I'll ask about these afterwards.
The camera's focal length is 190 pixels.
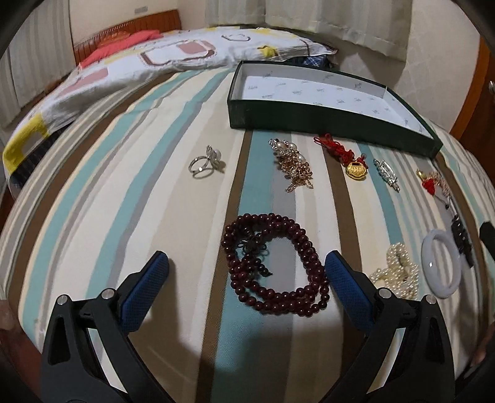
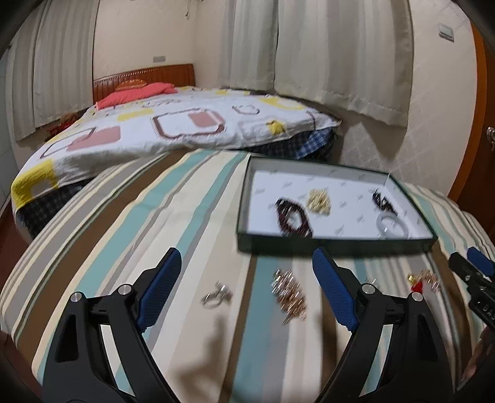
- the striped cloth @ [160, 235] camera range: 22.9 cm
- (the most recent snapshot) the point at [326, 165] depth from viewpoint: 36.0 cm
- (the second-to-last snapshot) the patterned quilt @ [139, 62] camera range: 40.3 cm
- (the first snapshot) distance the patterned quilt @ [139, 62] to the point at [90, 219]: 55.9 cm
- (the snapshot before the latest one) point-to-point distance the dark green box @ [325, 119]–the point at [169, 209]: 17.4 cm
